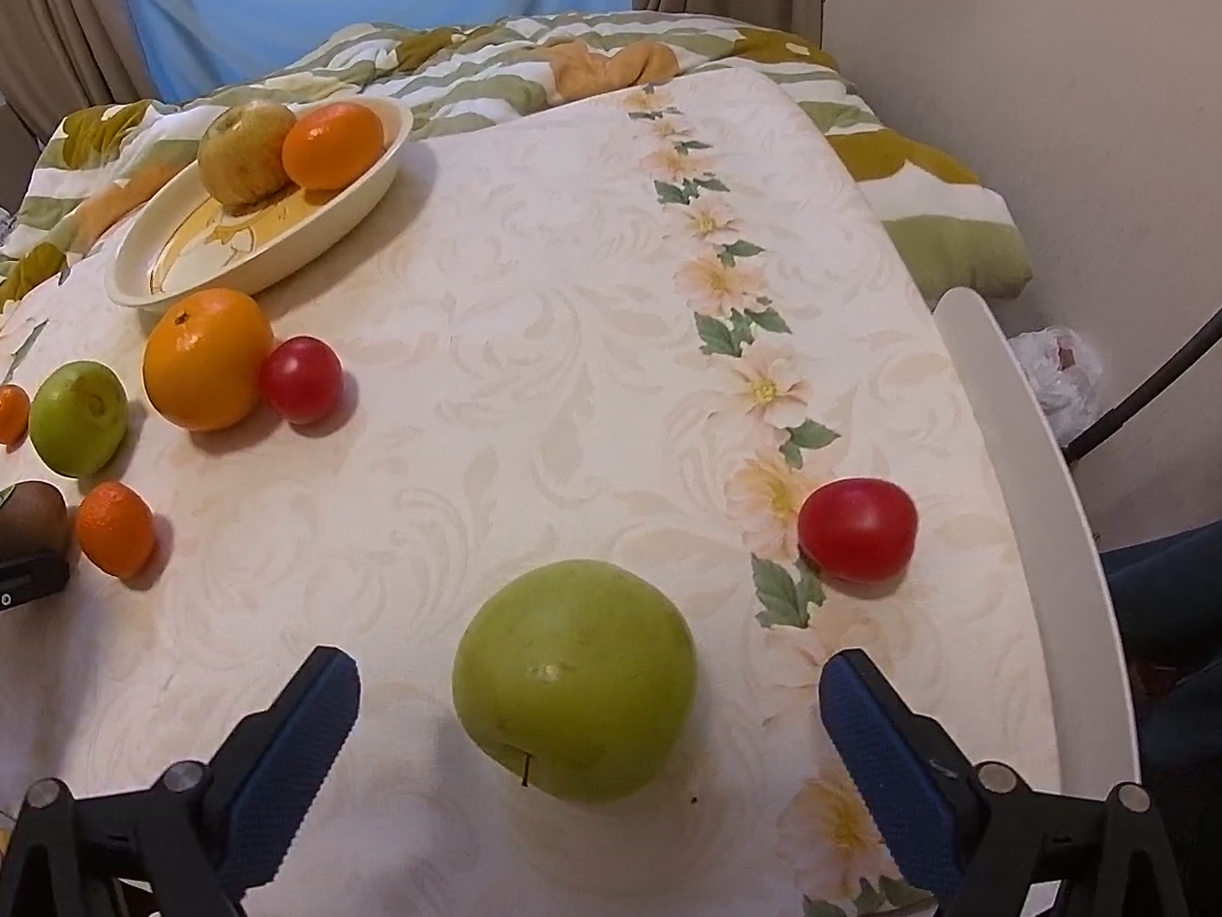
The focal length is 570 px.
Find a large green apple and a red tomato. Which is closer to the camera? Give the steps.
Large green apple: at (572, 681), depth ≈ 10.4 cm
Red tomato: at (856, 526), depth ≈ 14.1 cm
Comparison: 10.4 < 14.1
Closer: large green apple
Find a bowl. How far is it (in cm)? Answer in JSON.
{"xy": [183, 244], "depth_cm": 26.9}
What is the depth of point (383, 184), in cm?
23.9
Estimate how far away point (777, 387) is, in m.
0.191
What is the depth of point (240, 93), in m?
0.677
